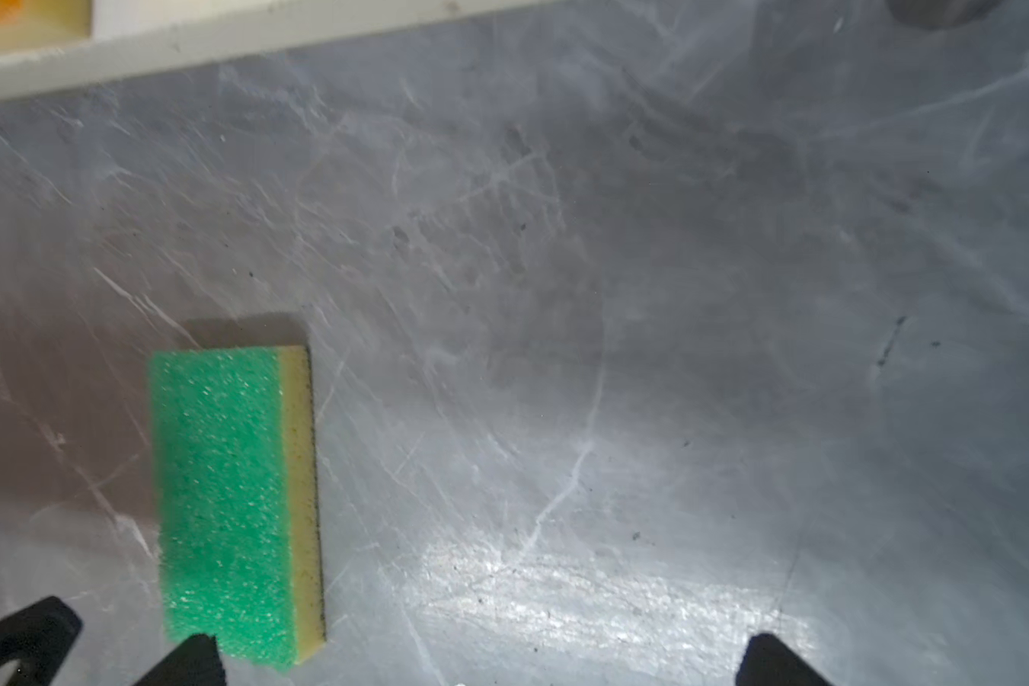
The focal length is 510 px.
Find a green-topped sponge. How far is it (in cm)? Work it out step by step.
Pixel: (232, 399)
Edge pixels: (228, 350), (244, 658)
Apparent span = sqrt((244 - 228)**2 + (658 - 350)**2) = 308 px
Real span ~ 11.4 cm
Depth = focal length * real span / apparent span = 510 * 11.4 / 308 = 18.9 cm
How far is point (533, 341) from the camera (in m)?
0.167
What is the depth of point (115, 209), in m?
0.247
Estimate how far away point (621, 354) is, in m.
0.156
